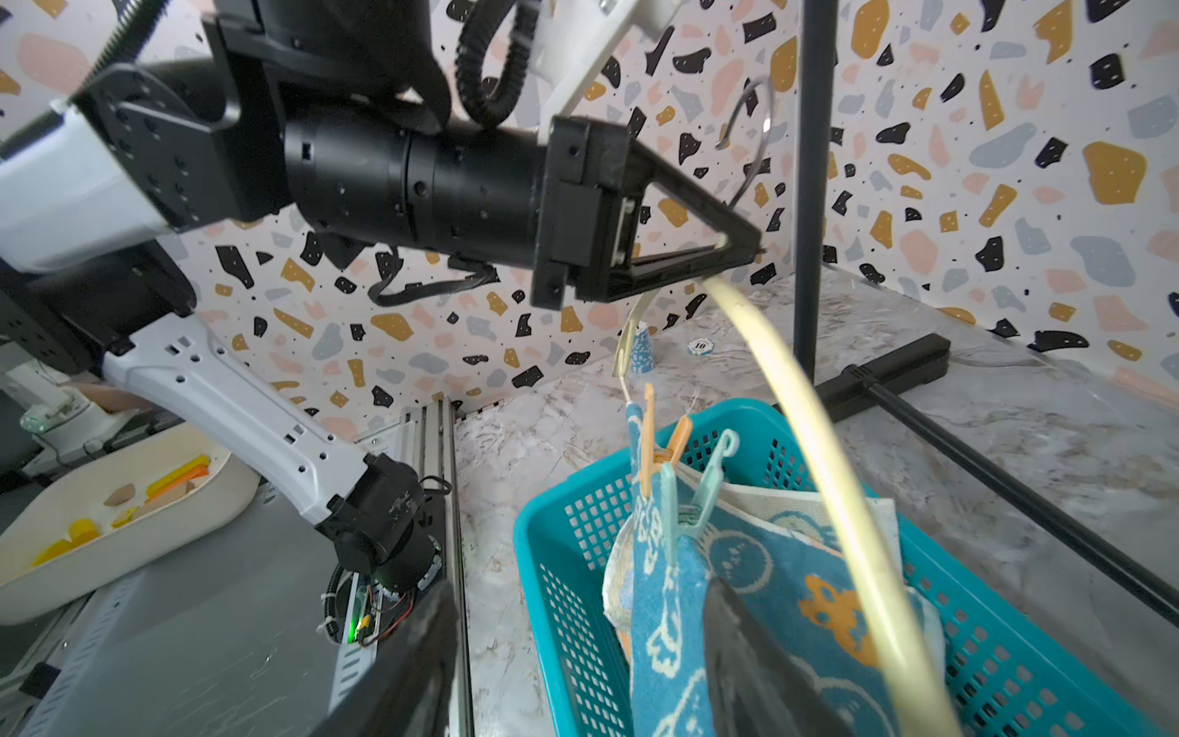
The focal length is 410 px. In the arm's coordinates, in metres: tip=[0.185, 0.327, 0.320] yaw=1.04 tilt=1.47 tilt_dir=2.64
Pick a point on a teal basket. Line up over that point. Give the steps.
Teal basket: pixel (1021, 686)
Spot straight below the gripper: below the image
Error right in the image: about 0.196 m
Error up in the image: about 0.053 m
Image right, in the arm's axes = (cos(yaw), sin(yaw)) = (cos(1.04), sin(1.04)) = (0.506, 0.862)
Image up, in the arm's axes = (-sin(yaw), cos(yaw)) = (-0.862, 0.506)
Move = error right * image right + error up * image up = 0.196 * (0.506, 0.862) + 0.053 * (-0.862, 0.506) = (0.053, 0.196) m
Goal = tip + move = (0.185, 0.327) + (0.053, 0.196) = (0.238, 0.523) m
Length of the move = sqrt(0.053^2 + 0.196^2) = 0.203 m
Lined up before moving (within 0.02 m)? 0.203 >= 0.02, so no
